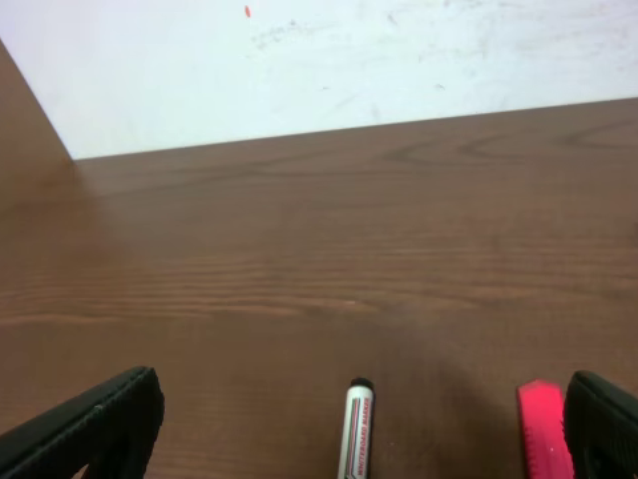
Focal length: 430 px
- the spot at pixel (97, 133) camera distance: 68 cm
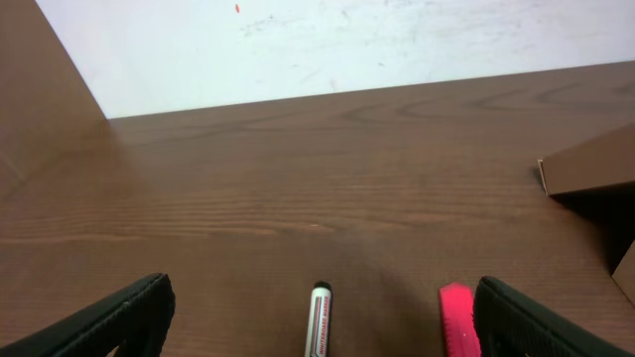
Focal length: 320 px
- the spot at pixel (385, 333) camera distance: 24 cm
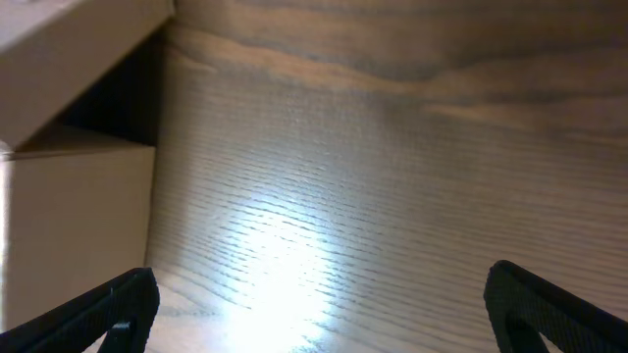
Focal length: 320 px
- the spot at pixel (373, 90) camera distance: 19 cm
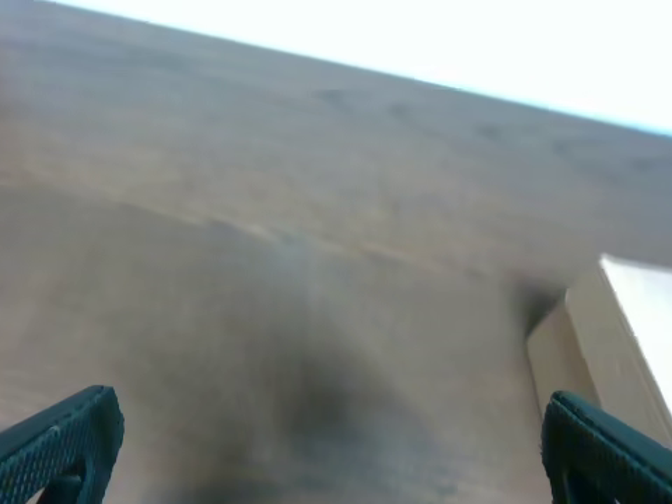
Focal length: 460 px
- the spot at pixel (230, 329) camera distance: 32 cm
